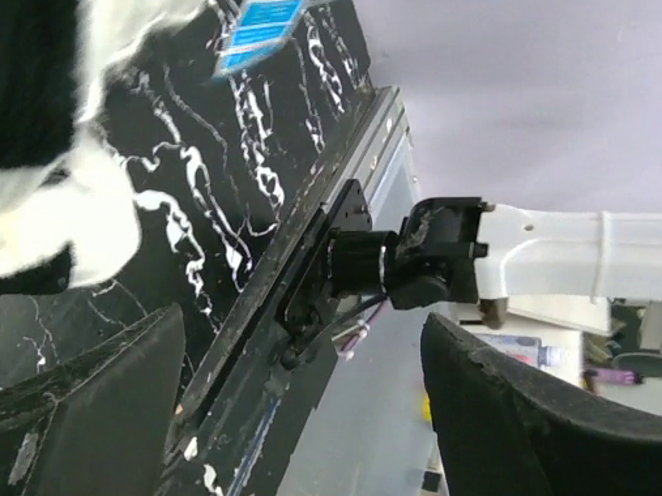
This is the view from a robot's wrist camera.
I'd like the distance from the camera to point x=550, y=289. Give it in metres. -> It's roughly 0.397 metres from the lens.
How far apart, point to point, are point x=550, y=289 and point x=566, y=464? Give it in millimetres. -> About 361 millimetres, straight-line.
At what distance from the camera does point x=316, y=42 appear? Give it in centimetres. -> The camera is 48.8 centimetres from point x=316, y=42.
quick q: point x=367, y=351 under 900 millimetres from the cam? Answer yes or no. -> yes
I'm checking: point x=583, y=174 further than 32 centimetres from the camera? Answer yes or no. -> yes
